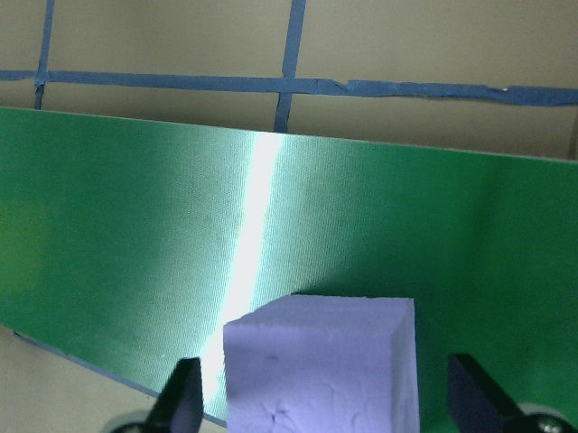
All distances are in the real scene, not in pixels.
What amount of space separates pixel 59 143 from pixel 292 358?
207mm

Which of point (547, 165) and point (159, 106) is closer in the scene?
point (547, 165)

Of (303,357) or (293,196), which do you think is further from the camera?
(293,196)

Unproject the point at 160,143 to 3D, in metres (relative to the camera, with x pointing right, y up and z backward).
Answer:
(-0.072, 0.039, -0.227)

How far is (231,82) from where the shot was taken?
11.43 inches

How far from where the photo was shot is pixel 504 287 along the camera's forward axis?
161mm

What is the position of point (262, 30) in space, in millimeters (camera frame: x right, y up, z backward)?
(-20, 125, -279)

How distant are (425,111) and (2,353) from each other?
439 millimetres

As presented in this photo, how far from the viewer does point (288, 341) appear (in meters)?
0.14

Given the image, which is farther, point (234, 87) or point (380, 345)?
point (234, 87)

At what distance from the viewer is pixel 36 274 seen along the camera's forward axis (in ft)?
0.88

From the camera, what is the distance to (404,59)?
24.2cm

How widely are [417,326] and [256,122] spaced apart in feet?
0.57

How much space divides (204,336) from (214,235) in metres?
0.05

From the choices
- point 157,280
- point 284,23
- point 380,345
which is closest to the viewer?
point 380,345

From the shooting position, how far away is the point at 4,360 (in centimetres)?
40.2

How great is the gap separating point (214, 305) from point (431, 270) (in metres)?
0.11

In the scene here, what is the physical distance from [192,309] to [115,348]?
0.06m

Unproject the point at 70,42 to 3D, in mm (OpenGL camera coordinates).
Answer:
(-189, 147, -354)

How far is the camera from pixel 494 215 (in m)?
0.16

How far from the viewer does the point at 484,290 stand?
0.538 ft

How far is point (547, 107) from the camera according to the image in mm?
214

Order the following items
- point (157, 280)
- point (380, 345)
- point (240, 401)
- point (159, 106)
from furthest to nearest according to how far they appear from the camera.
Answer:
1. point (159, 106)
2. point (157, 280)
3. point (240, 401)
4. point (380, 345)
